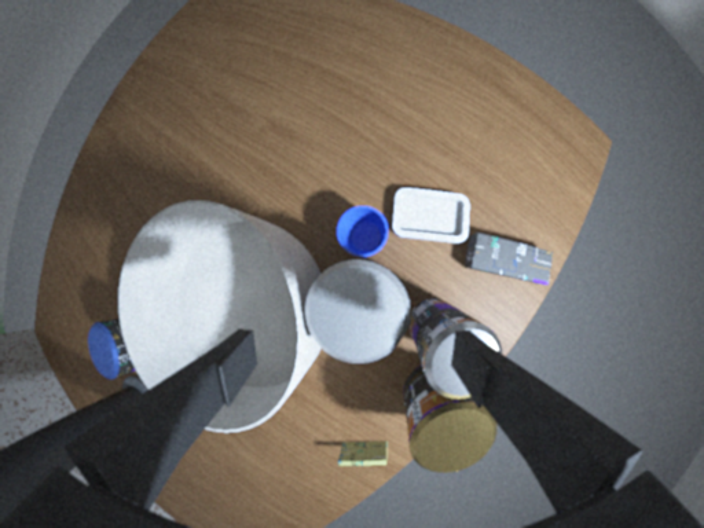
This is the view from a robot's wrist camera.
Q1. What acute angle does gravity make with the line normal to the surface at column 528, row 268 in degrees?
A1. 0

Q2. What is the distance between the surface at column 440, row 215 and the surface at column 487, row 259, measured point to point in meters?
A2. 0.068

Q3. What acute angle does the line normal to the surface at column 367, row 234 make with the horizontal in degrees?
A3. 90

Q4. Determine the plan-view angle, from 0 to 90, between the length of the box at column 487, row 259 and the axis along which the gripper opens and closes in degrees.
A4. 11

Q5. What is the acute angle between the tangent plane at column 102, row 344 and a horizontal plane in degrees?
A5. 1

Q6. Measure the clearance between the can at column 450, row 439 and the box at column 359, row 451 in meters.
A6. 0.054

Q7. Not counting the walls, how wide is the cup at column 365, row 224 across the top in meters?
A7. 0.042

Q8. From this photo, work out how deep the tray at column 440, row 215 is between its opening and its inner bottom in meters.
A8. 0.011

